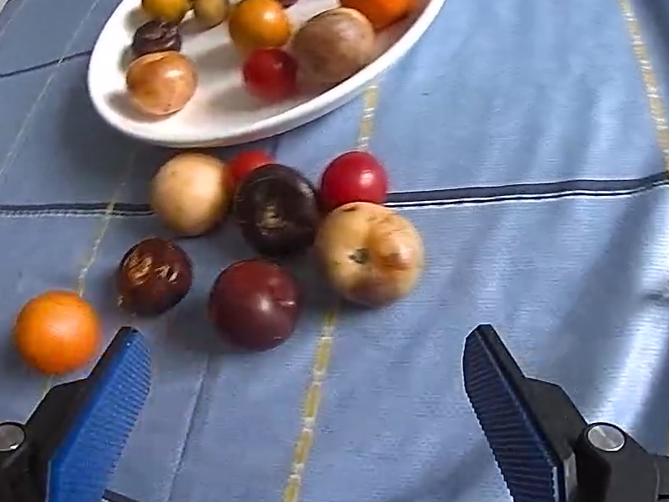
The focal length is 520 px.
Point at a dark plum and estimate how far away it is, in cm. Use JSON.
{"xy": [255, 303], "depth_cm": 20.4}
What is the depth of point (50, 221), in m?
0.324
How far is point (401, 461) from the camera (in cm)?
17.9
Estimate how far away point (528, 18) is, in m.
0.277
